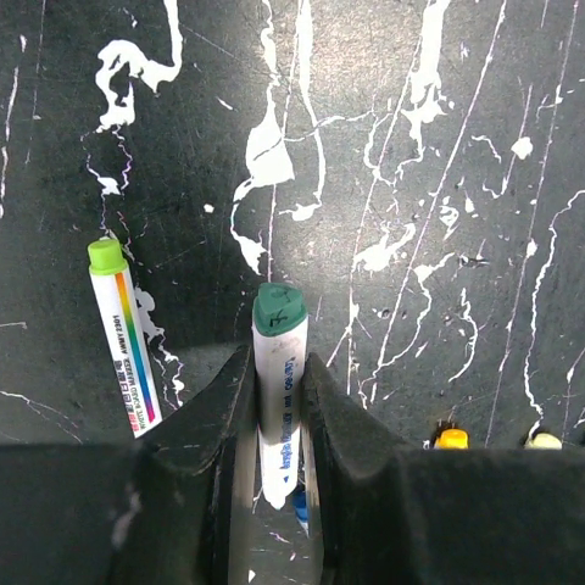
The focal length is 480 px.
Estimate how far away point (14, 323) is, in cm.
14.7
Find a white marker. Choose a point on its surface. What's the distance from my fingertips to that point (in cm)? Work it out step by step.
Where the fingertips would meet: pixel (280, 356), depth ≈ 14.9 cm
White marker: pixel (109, 271), depth ≈ 13.4 cm
Forward = object depth - fingertip depth = 13.4 - 14.9 = -1.5 cm
Right of the fingertips ≈ -4.8 cm
Down from the fingertips ≈ -2.6 cm
Total distance = √(forward² + right² + down²) = √((-1.5)² + (-4.8)² + (-2.6)²) = 5.7 cm
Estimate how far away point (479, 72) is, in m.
0.14
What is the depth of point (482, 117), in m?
0.14
